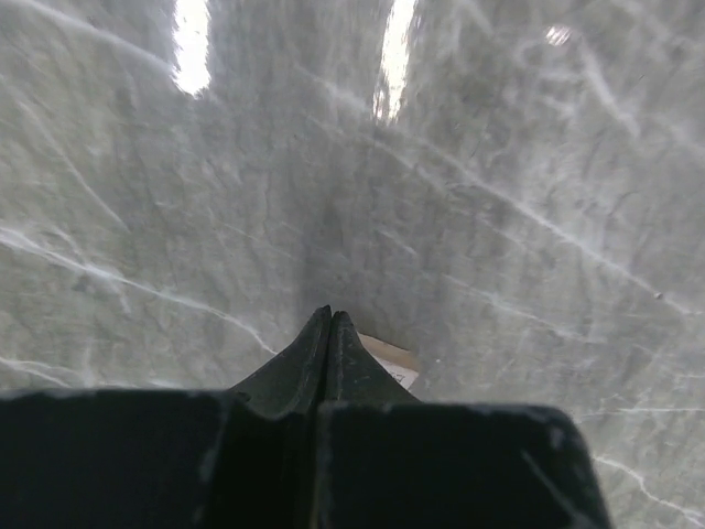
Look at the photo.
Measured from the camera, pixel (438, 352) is 19 centimeters away.
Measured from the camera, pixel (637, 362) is 20 centimeters away.
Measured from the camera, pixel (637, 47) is 14 centimeters away.
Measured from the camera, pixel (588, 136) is 15 centimeters away.
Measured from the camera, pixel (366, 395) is 8 centimeters away.
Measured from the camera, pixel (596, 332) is 19 centimeters away.
